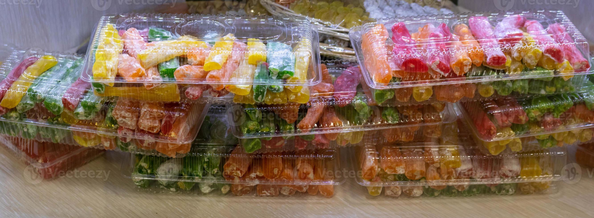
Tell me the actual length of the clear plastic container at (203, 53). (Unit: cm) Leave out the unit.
18.3
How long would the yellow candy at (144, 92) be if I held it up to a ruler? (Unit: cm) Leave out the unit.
6.6
